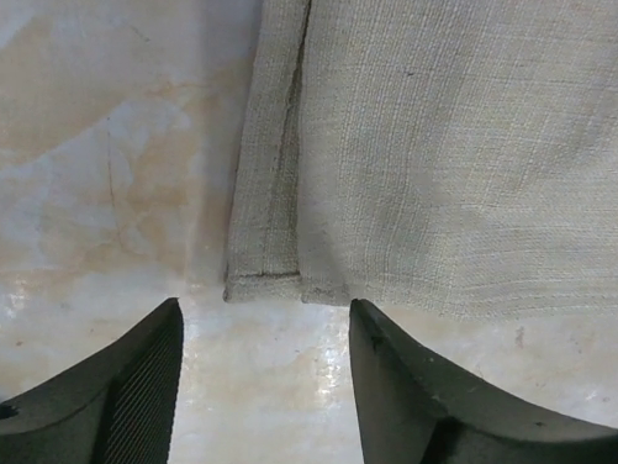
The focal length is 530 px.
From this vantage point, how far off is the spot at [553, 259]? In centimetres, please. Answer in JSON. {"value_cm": 17.2}
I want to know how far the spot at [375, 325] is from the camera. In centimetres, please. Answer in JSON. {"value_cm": 12.2}
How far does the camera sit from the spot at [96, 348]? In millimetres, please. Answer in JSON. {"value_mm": 164}
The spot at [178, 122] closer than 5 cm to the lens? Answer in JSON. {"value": false}
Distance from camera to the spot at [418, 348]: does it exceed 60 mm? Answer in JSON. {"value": true}
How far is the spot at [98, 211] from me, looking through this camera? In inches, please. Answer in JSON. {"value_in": 5.3}
